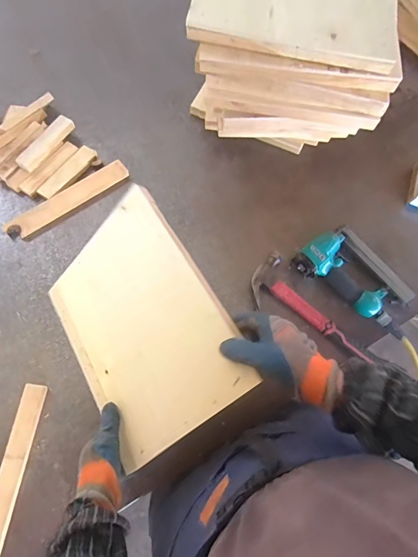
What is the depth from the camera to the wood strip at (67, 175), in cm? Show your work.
Edges: (38, 194), (95, 151)
Actual size across the line of sight ≈ 16.1 cm
Apparent size = √((95 - 38)² + (194 - 151)²) = 71 px
Focal length ≈ 350 px
Distance = focal length · actual size / apparent size = 350 · 16.1 / 71 = 79.4 cm
